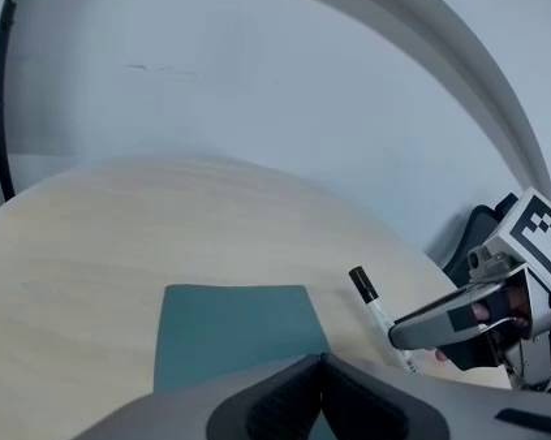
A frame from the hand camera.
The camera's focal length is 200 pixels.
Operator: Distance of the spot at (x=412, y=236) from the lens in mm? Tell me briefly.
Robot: The depth of the spot at (x=412, y=236) is 961mm.
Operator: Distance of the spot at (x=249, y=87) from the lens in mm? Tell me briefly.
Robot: The depth of the spot at (x=249, y=87) is 621mm.
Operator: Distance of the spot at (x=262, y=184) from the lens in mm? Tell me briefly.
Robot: The depth of the spot at (x=262, y=184) is 566mm.
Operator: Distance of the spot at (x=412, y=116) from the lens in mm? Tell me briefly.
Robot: The depth of the spot at (x=412, y=116) is 663mm.
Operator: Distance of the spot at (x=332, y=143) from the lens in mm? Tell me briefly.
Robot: The depth of the spot at (x=332, y=143) is 722mm.
